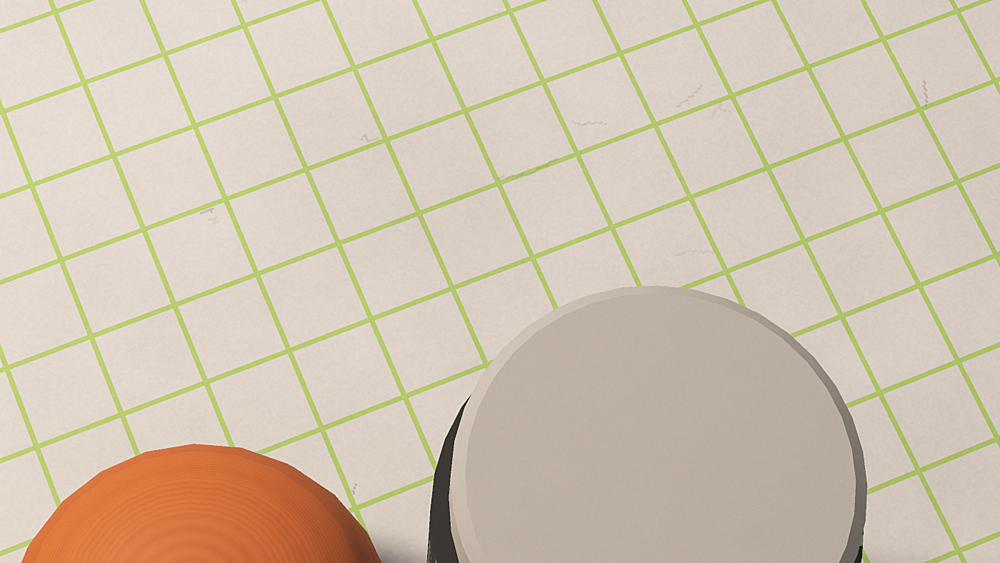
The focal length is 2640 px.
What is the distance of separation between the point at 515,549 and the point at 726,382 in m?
0.040

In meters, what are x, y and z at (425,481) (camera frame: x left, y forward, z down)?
(0.014, 0.508, 0.038)

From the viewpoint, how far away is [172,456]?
0.454 metres

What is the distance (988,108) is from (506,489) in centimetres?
20.3

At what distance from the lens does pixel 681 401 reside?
38.3 centimetres

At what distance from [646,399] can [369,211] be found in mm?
155

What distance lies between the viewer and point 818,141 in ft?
1.762

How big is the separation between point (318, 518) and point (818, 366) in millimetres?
103

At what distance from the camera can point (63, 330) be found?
0.516 metres

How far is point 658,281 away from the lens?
0.525m

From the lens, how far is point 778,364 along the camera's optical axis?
38.6 cm

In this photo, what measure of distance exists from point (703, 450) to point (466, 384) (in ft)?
0.457

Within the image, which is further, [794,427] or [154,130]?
[154,130]

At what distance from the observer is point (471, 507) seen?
37.6 centimetres

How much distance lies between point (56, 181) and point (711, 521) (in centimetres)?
19.9

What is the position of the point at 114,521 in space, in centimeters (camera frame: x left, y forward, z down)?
(6.4, 44.2, 4.0)

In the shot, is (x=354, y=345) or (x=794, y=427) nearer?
(x=794, y=427)

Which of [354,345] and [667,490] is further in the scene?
[354,345]

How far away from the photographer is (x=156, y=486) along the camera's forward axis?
1.460ft

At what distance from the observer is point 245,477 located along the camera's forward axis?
1.474 feet

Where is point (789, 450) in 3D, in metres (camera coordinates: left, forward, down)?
(-0.042, 0.381, 0.024)
